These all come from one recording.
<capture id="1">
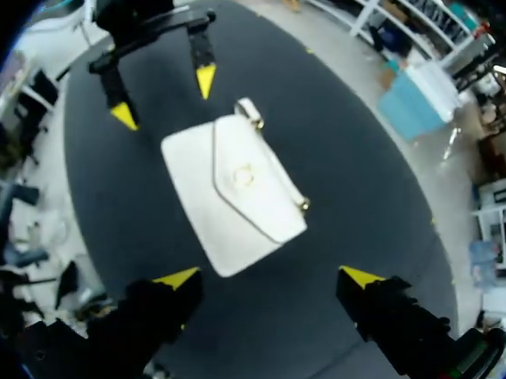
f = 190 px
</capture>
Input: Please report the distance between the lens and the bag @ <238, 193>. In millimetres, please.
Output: 234 mm
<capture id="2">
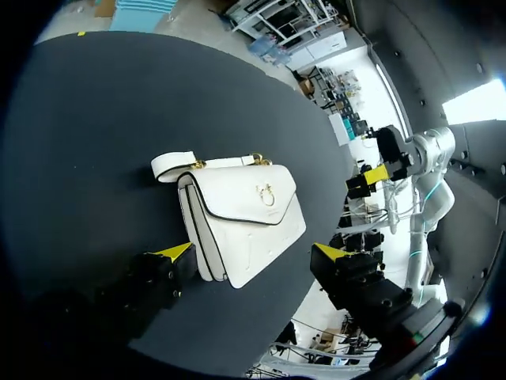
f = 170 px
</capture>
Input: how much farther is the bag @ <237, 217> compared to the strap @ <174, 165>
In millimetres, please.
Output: 28 mm
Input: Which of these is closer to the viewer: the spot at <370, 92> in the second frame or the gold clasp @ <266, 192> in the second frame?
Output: the gold clasp @ <266, 192> in the second frame
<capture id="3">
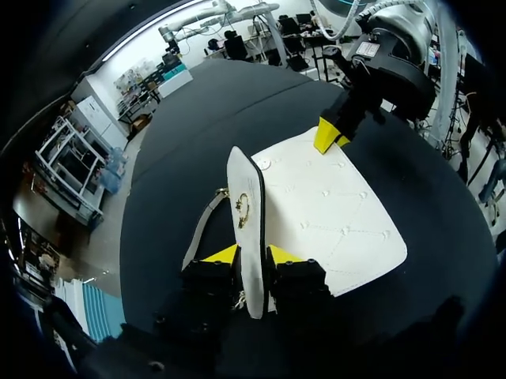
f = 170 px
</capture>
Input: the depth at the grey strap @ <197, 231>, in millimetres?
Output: 250 mm
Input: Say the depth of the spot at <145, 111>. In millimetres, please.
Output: 3892 mm
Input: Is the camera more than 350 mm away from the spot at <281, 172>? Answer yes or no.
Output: no
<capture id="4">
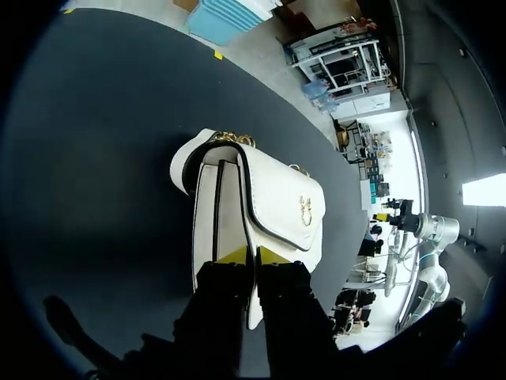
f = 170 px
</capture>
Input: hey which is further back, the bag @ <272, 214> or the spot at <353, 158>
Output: the spot at <353, 158>
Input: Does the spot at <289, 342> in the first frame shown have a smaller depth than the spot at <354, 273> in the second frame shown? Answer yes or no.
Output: no
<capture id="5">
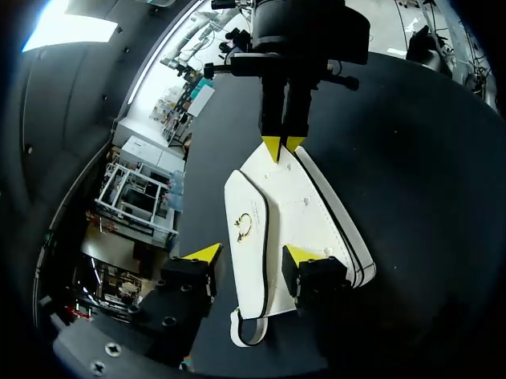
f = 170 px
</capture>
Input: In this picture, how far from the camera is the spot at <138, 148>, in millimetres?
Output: 4029 mm
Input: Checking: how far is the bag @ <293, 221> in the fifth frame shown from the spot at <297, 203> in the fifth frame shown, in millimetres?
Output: 16 mm
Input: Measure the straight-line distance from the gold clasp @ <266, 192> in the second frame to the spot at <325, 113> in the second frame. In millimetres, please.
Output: 1399 mm
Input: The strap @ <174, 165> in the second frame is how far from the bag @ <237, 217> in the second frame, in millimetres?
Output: 87 mm
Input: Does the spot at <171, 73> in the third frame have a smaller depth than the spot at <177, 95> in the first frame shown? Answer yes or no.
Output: no
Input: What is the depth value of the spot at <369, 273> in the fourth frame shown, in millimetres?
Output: 3776 mm
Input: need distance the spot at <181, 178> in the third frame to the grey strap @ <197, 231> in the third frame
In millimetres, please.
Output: 147 mm
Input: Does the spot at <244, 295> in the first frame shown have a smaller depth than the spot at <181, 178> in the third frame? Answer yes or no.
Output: yes
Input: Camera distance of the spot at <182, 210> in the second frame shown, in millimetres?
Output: 184 mm
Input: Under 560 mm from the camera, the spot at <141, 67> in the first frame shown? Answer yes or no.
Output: yes
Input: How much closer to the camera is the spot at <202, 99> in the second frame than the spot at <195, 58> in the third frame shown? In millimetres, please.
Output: 3300 mm
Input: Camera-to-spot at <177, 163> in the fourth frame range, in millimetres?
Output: 136 mm
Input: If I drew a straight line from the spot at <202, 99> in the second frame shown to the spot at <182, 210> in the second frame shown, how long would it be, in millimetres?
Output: 193 mm
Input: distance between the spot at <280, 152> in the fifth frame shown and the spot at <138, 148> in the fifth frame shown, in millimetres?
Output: 5242 mm
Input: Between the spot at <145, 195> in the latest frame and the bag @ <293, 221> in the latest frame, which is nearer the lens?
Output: the bag @ <293, 221> in the latest frame
